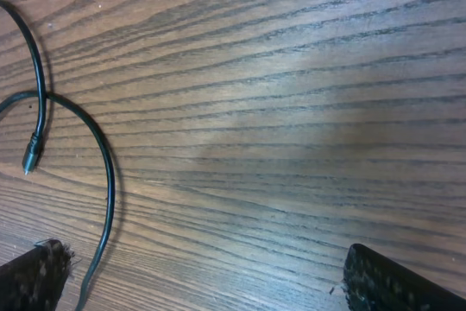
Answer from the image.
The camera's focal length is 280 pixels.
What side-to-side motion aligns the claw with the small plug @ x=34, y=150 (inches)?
5.5 inches left
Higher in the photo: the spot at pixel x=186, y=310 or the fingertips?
the fingertips
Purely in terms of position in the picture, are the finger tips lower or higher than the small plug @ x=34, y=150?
lower
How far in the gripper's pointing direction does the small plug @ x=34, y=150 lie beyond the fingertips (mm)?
~127 millimetres
